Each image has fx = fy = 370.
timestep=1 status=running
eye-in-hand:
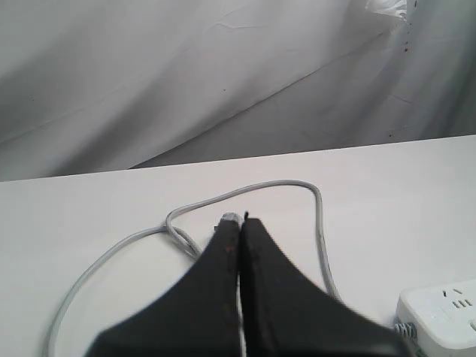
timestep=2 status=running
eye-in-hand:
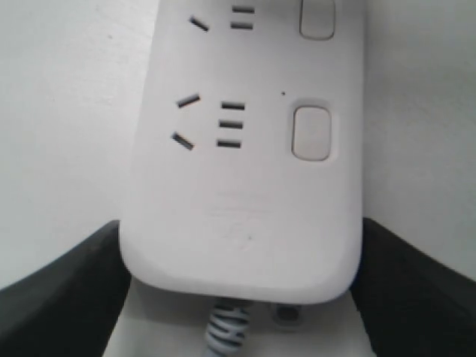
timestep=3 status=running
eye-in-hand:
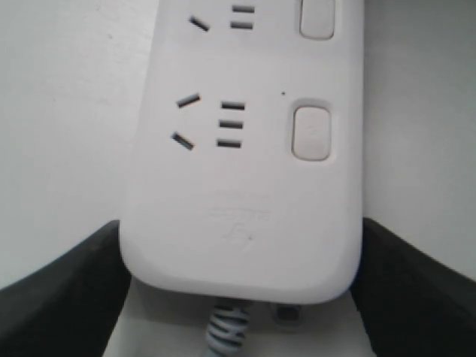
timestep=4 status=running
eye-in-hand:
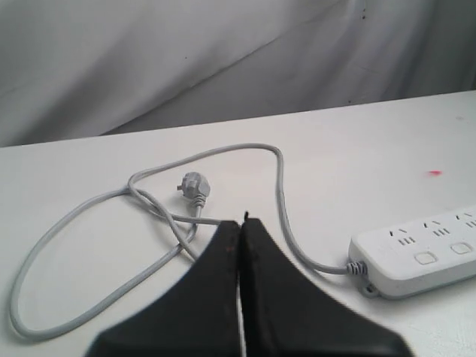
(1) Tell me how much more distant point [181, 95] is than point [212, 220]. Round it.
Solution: 53 cm
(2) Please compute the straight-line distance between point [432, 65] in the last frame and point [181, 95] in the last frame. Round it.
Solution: 76 cm
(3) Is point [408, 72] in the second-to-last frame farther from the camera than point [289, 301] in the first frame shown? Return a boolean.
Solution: true
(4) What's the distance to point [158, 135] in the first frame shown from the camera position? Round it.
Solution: 90 cm
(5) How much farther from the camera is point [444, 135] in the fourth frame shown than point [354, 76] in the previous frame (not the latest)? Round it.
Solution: 53 cm
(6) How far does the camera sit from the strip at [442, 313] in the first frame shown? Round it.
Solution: 33 cm
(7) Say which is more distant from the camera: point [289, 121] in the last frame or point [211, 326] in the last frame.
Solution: point [289, 121] in the last frame
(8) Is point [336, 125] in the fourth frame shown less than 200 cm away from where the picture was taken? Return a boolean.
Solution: true
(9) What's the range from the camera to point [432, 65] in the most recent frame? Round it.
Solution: 111 cm
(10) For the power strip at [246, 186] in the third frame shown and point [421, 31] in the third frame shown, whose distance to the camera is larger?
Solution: point [421, 31] in the third frame shown
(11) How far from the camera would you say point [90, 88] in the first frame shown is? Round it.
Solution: 78 cm
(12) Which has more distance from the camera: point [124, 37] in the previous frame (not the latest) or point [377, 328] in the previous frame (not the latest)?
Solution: point [124, 37] in the previous frame (not the latest)
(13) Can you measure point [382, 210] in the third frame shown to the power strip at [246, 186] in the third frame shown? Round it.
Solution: 6 cm
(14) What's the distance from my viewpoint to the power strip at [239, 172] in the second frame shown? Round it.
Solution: 11 cm
